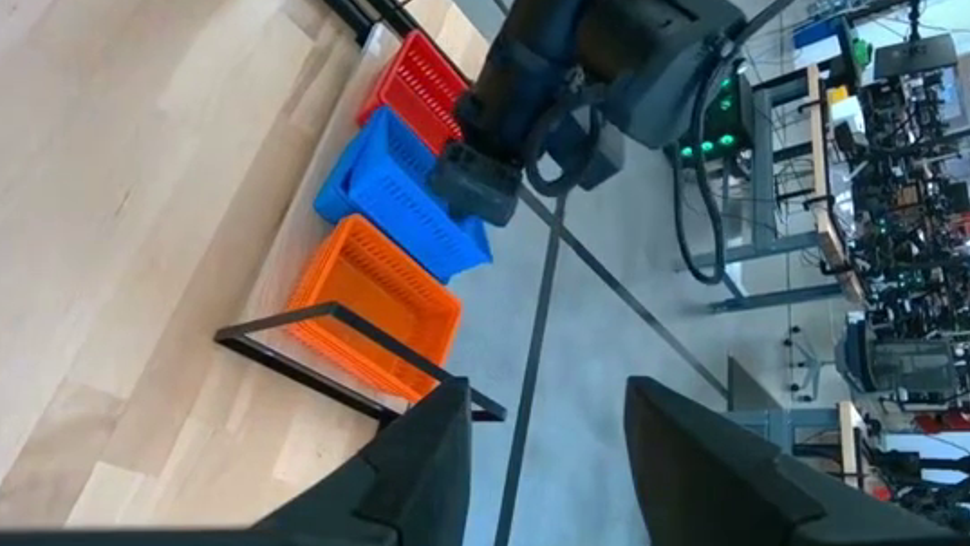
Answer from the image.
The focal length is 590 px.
I need to move sideways to line up with the blue basket at column 374, row 185, and the move is 11.0 cm left.
Moving straight along its axis, the tool tip reaches the level of the blue basket at column 374, row 185 after 42.4 cm.
